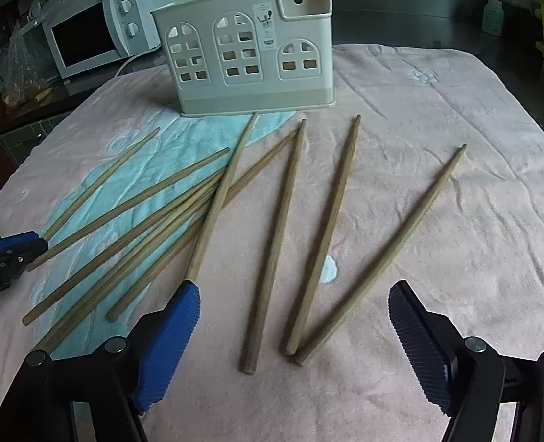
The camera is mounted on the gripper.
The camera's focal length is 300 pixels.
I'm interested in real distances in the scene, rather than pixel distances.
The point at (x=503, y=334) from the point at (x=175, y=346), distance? 17.3 centimeters
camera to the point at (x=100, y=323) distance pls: 18.2 centimeters
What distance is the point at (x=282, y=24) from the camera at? 24.9 centimeters
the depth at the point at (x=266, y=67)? 28.8 centimeters
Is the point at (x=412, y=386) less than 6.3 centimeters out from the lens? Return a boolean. false
